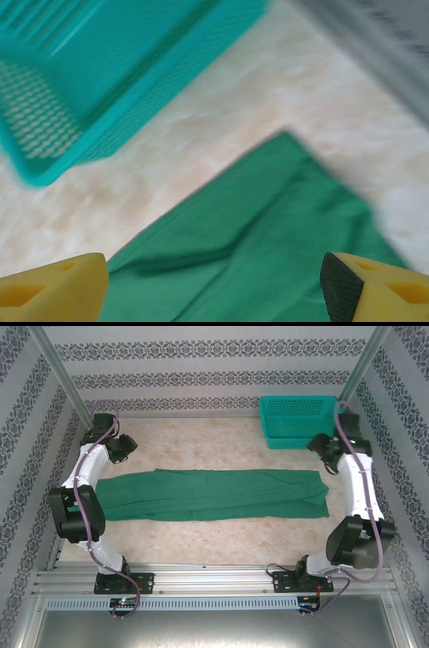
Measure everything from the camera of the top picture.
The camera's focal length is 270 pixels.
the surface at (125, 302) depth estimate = 0.327 meters
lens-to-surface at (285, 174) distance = 0.291 meters
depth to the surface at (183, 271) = 0.312 meters
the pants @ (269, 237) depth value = 0.289 meters
